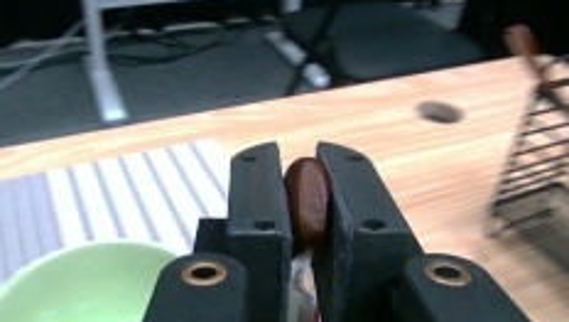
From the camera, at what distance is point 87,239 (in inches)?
15.12

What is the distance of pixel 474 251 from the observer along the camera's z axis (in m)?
0.413

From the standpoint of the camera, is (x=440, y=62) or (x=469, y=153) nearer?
(x=469, y=153)

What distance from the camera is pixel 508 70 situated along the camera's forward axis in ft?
2.298

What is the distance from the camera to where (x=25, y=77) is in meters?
1.786

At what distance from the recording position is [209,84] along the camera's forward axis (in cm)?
181.4

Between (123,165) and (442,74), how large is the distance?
1.348 feet

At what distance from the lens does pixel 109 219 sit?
40.4 centimetres

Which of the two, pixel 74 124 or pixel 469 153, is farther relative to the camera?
pixel 74 124

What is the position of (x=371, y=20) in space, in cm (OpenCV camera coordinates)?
(19.9, -32.4, 125.7)

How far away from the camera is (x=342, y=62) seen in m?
1.054

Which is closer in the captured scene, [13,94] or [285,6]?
[13,94]

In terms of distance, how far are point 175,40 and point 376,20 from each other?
3.479 feet

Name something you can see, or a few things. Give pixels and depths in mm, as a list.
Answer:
- spoon [307, 202]: 92 mm
- cup [77, 301]: 289 mm

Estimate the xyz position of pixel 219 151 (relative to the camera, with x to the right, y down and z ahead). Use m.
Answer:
(-0.061, -0.009, 0.493)

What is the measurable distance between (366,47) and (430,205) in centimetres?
71.6

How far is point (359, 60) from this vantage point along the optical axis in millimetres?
1068

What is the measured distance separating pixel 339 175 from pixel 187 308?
0.041 m
